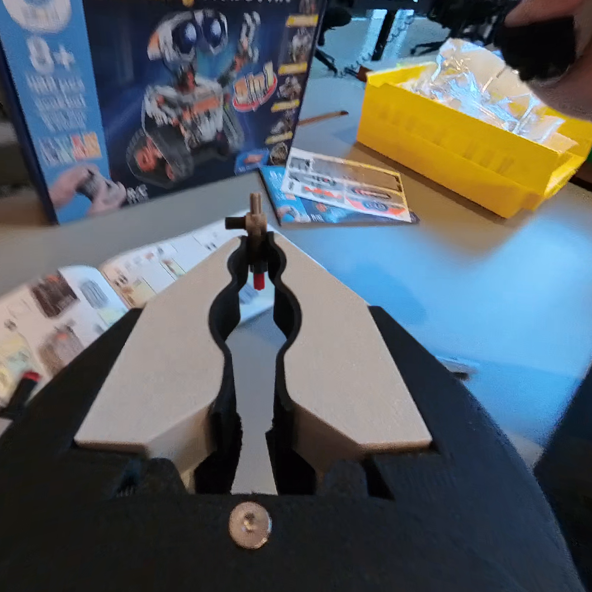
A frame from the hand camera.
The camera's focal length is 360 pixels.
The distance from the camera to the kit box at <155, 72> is 30.3 cm.
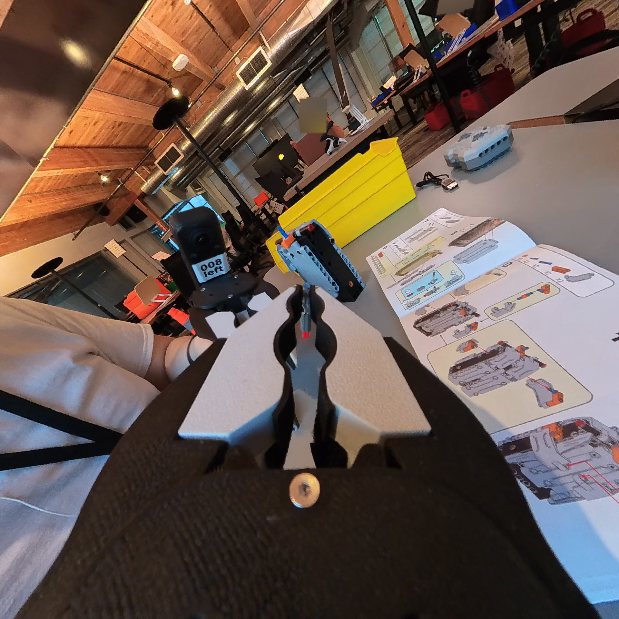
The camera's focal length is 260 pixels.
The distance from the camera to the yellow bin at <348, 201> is 46.0 cm.
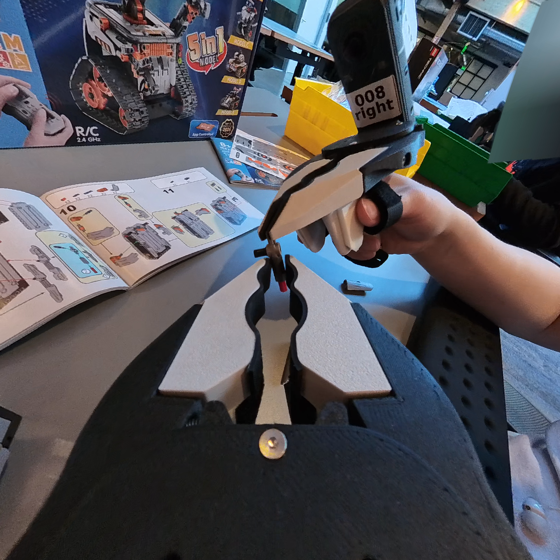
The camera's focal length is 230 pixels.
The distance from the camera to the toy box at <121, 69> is 24.5 cm.
